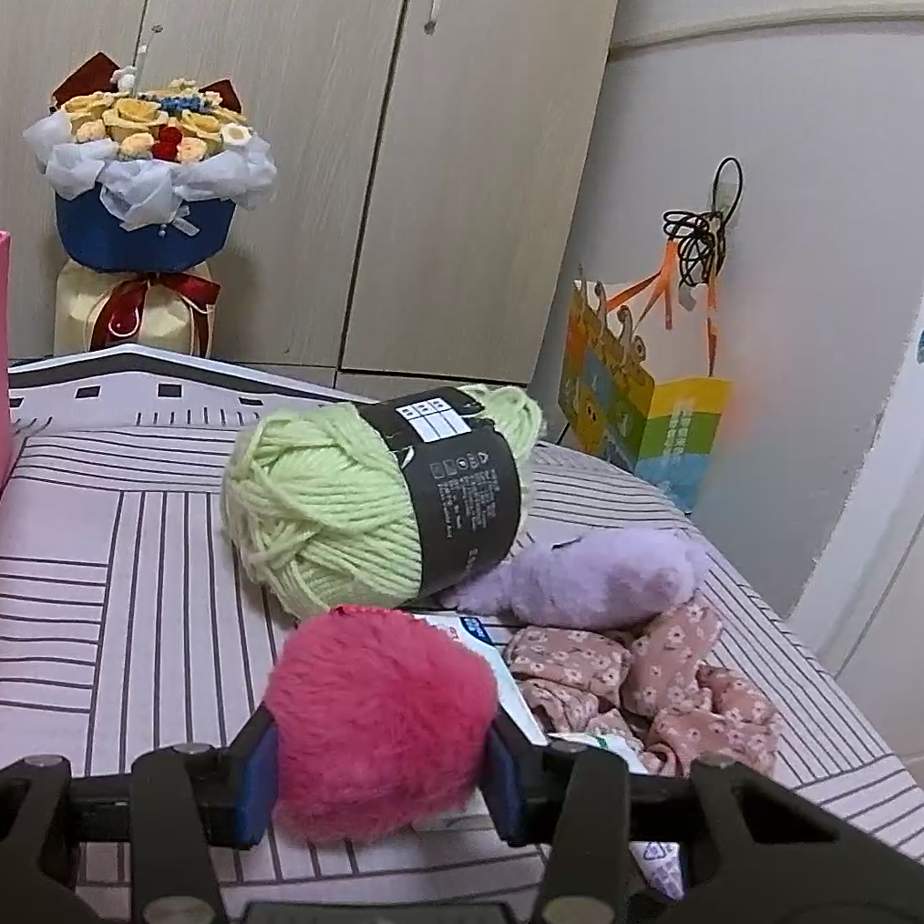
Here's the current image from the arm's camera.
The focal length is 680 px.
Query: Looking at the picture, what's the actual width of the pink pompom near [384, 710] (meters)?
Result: I'd put it at 0.045 meters.
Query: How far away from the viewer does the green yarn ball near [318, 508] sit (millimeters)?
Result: Roughly 212 millimeters.
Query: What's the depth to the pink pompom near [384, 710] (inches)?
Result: It's roughly 5.4 inches from the lens.
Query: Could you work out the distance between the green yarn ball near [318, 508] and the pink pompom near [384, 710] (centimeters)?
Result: About 9.0 centimeters, straight-line.
